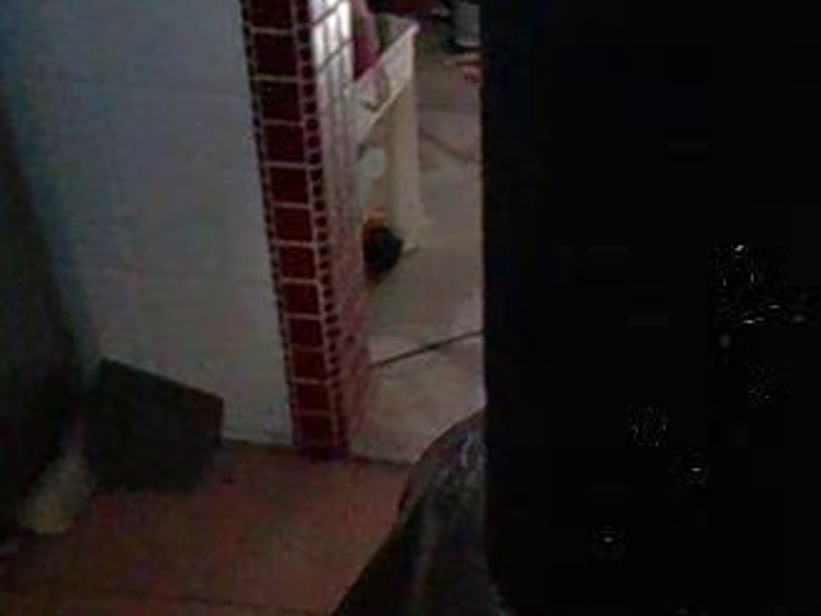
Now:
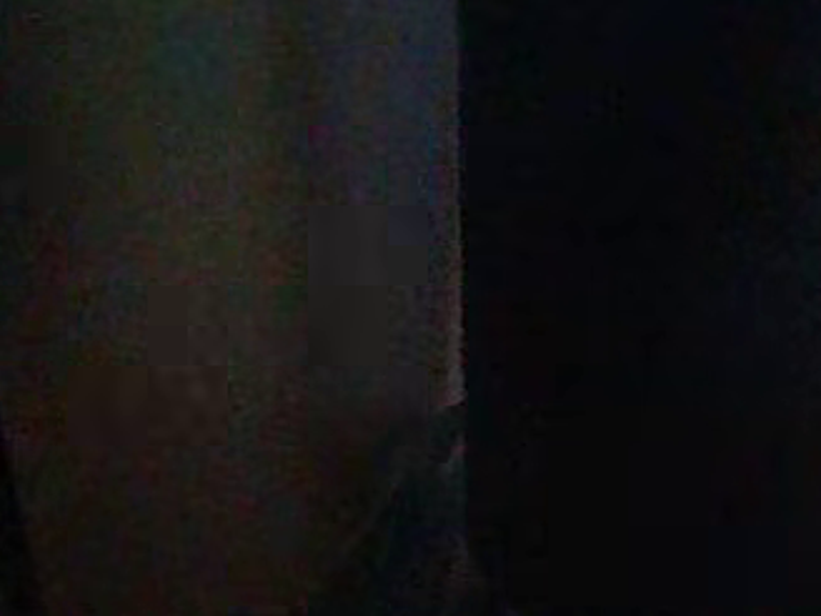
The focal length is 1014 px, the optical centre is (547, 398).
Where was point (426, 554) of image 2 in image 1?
on the gripper
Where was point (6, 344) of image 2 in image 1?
out of view
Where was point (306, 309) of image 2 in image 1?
out of view
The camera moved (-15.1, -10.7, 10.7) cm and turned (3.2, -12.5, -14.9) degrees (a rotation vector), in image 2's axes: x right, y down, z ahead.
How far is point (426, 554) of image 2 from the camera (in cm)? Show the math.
Match in image 1: it moves with the camera, so can't triangulate
Estimated depth ~ 6.6 cm
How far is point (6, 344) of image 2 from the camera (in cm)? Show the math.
Match in image 1: out of view, so can't triangulate
Estimated depth ~ 62.9 cm
